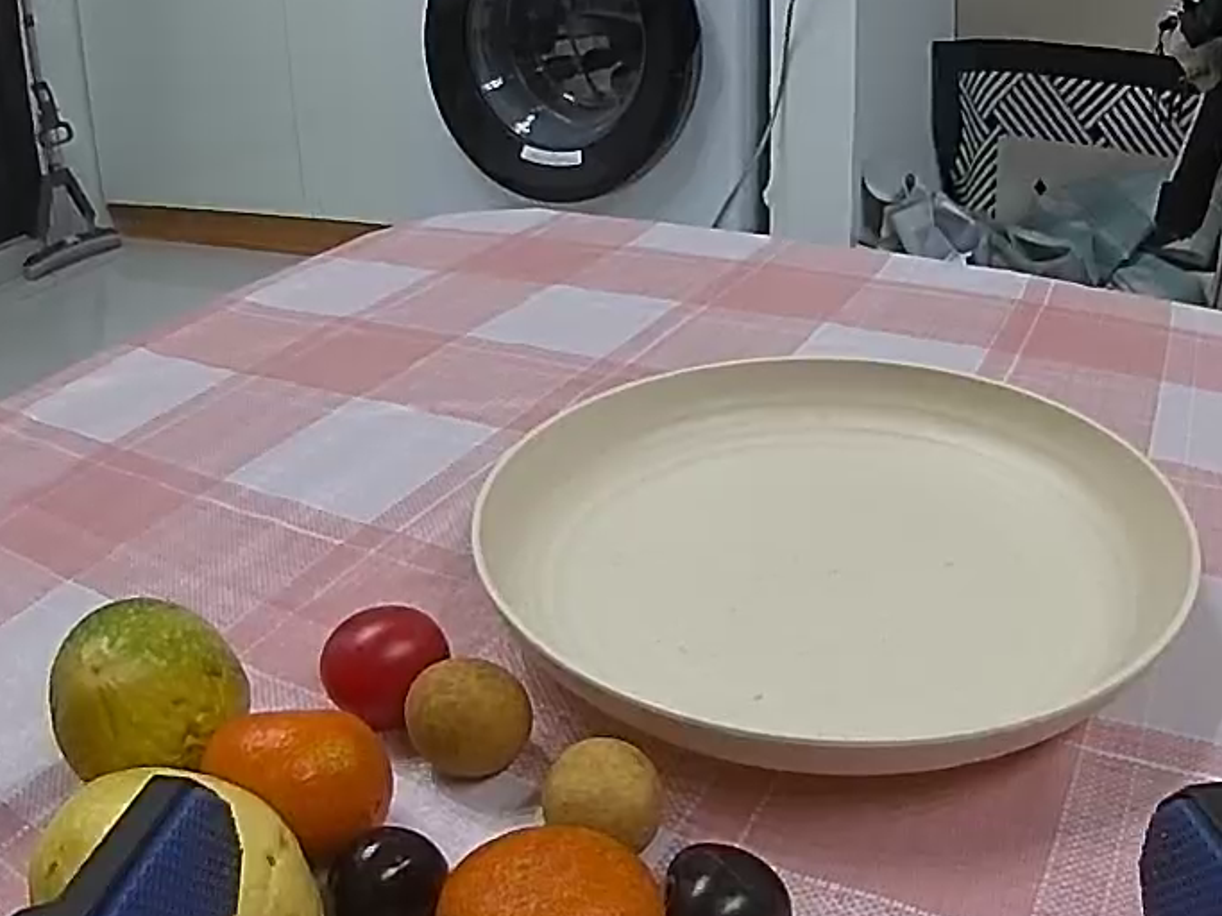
Would taping a card over the right half of the image leave the dark fruit seen at x=385, y=890 mostly uncovered?
(A) no (B) yes
(B) yes
If you slide a sheet of paper down over the printed photo from its top edge, which of the dark fruit seen at x=385, y=890 or the small brown round fruit seen at x=464, y=711 gets hidden first?
(A) the dark fruit (B) the small brown round fruit
(B) the small brown round fruit
